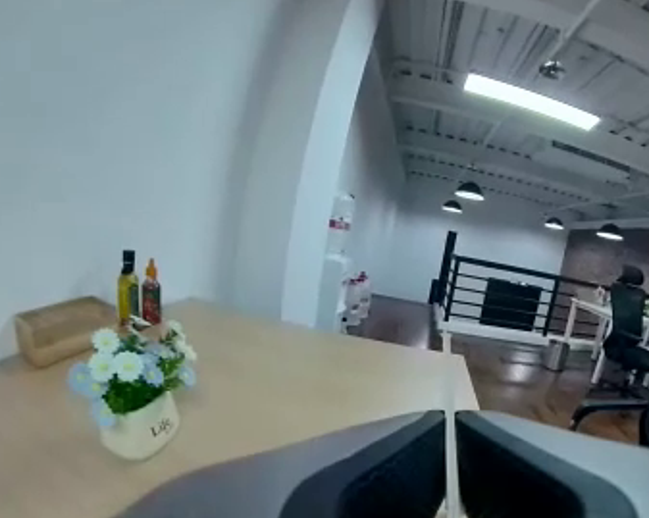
Measured from the camera, the surface at [316, 116] is 1.22 meters away.
The distance from the camera to the surface at [391, 189] is 3.93 meters.
The distance between the lens and the surface at [424, 391] is 0.61 meters.
The range from the camera to the surface at [210, 54] is 0.88 meters.
The surface at [447, 77] has a depth from the camera of 2.51 meters.
Looking through the camera, the surface at [509, 66] is about 1.94 meters away.
As the crow flies, the surface at [208, 129] to the surface at [424, 391] is 1.05 meters.
The surface at [447, 77] lies at a distance from the surface at [316, 116] of about 2.17 meters.
